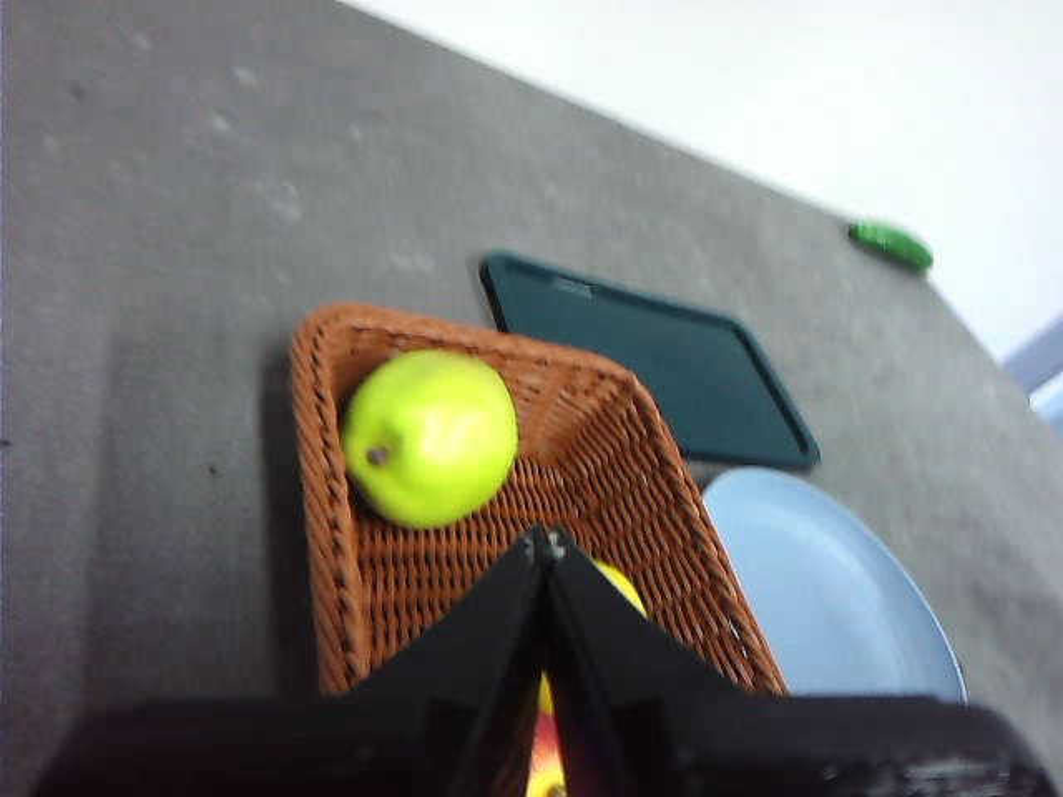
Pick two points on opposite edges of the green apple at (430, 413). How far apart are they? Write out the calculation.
Physical size: about 7.2 cm
Edge pixels: (430, 351), (430, 527)
Size in pixels = 527 - 351 = 176 px
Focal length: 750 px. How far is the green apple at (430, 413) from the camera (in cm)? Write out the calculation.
Depth = focal length * physical size / size in pixels = 750 * 7.2 / 176 = 30.7 cm
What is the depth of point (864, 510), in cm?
58.5
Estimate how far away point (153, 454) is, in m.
0.307
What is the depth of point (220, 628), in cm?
27.8
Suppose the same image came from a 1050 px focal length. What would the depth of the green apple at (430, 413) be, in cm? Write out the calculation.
Depth = focal length * physical size / size in pixels = 1050 * 7.2 / 176 = 43.0 cm
